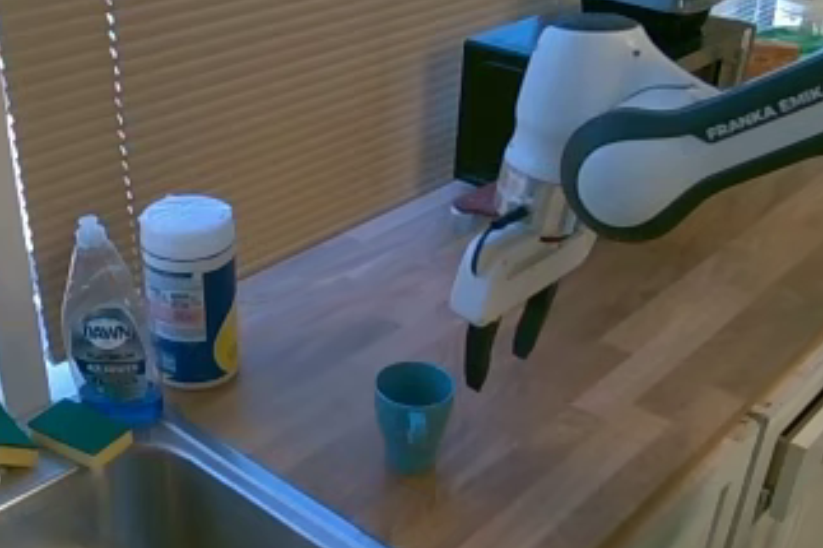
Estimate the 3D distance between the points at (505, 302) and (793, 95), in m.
0.302
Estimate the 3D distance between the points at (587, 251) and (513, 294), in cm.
13.3
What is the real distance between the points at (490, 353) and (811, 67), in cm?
37.9
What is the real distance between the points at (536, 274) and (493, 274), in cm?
8.5
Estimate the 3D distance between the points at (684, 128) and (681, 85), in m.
0.108
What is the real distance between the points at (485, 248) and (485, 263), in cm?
1.3
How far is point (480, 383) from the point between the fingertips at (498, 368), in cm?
5.0
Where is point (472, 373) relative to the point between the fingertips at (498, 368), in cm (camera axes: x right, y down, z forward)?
-3.3, 0.3, -4.1
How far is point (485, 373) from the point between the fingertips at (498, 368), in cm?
5.3
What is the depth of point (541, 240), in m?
0.898
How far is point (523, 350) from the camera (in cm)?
103.3
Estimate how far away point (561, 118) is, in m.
0.827
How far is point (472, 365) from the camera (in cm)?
96.7
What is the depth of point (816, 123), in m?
0.666
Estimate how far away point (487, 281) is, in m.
0.864
